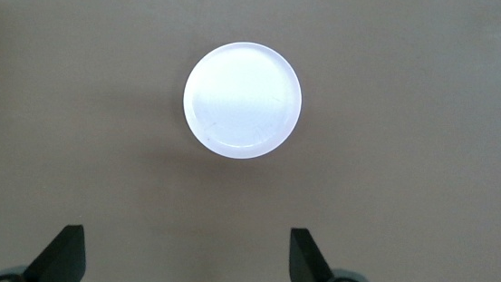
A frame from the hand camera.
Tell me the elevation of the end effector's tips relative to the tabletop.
about 16.2 inches
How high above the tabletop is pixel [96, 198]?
about 0.0 inches
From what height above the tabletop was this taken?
about 22.1 inches
